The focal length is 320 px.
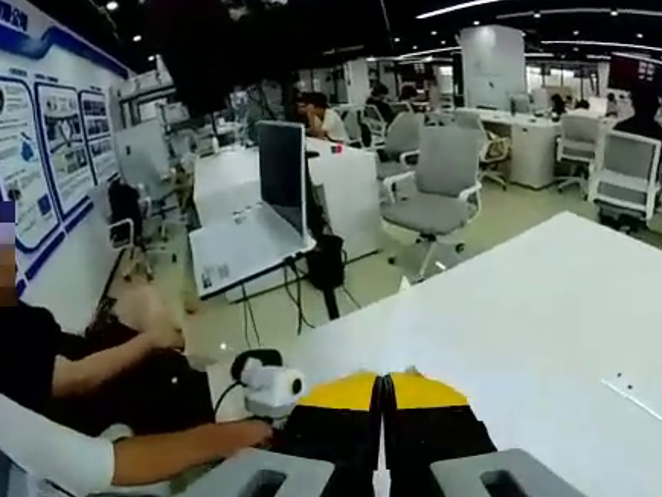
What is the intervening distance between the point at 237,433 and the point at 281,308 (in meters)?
1.65

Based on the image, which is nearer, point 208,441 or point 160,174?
point 208,441

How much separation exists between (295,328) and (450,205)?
4.075ft

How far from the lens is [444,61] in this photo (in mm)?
4721

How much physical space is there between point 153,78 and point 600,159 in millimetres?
5119

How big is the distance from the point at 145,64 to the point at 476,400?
223.72 inches

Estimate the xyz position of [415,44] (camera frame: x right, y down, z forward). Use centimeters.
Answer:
(134.7, -352.2, 458.8)

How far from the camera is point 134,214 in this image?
2422 mm

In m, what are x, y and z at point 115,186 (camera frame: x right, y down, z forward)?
(-1.910, -0.489, 2.301)

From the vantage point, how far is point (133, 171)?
136.57 inches

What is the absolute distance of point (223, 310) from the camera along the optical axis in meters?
2.07

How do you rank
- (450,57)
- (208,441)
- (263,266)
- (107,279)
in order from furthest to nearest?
(450,57)
(107,279)
(263,266)
(208,441)

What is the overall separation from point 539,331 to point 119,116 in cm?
499.7

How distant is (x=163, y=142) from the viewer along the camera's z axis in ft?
12.19

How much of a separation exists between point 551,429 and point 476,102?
578.7 cm

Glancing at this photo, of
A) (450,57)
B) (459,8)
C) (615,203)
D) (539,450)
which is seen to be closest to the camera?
(539,450)

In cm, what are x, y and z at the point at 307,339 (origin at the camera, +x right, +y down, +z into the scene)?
(-5.0, 18.0, 62.1)

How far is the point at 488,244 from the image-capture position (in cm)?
227.5

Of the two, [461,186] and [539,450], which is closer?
[539,450]

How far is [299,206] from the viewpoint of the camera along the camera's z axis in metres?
0.64

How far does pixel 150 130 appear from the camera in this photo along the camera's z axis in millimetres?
3555

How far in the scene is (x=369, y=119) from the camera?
14.431 feet

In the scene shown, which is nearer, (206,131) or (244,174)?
(244,174)
